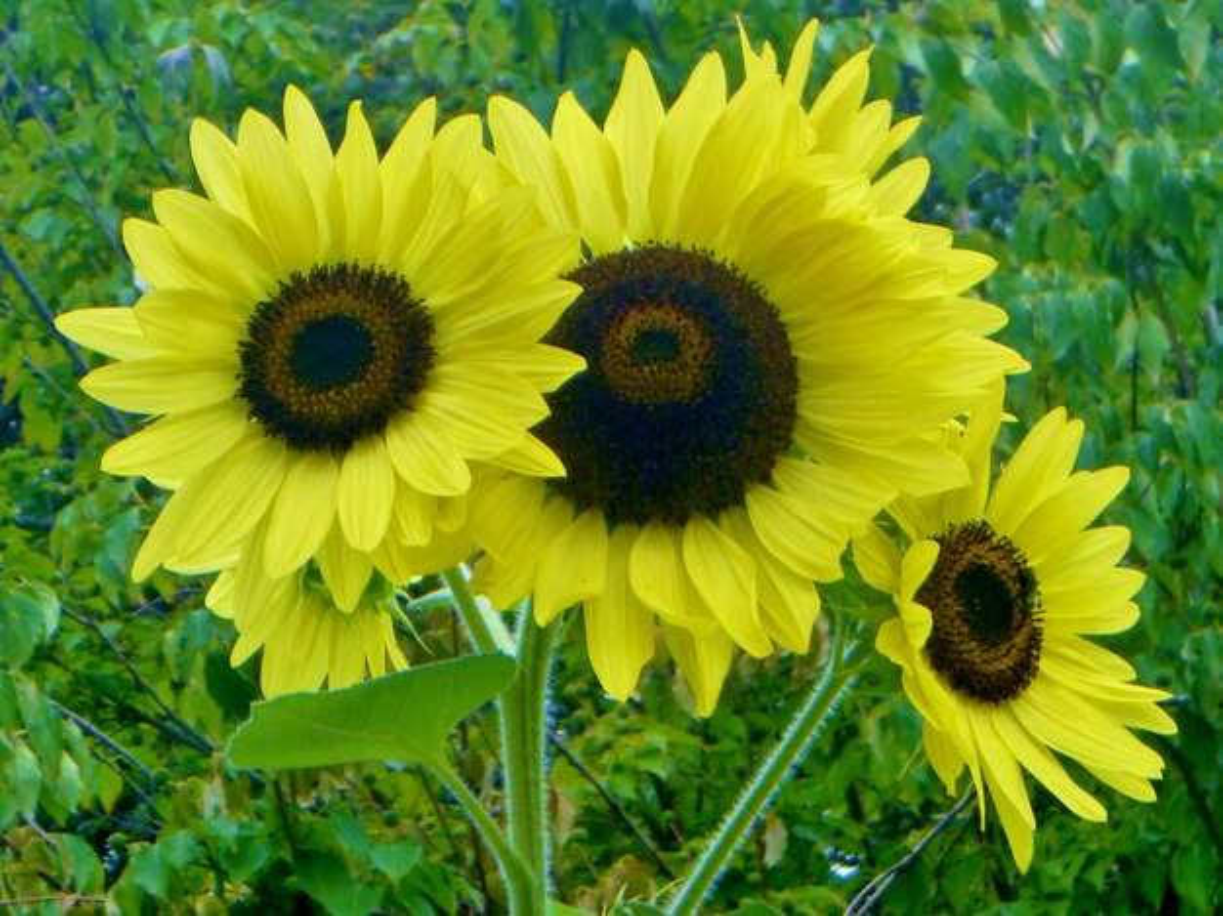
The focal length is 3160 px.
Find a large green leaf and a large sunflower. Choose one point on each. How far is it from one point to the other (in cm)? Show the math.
Large green leaf: pixel (370, 717), depth ~ 81.7 cm
Large sunflower: pixel (729, 360), depth ~ 81.0 cm
Gap in the image plane ~ 13.1 cm
Depth gap = 81.7 - 81.0 = 0.7 cm
Total distance = sqrt(gap in the image plane**2 + depth gap**2) = sqrt(13.1**2 + 0.7**2) = 13.1 cm
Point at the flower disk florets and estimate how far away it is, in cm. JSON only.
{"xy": [669, 387], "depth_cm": 80.1}
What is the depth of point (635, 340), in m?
0.798
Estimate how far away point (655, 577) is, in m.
0.793
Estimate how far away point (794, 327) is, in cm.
81.8
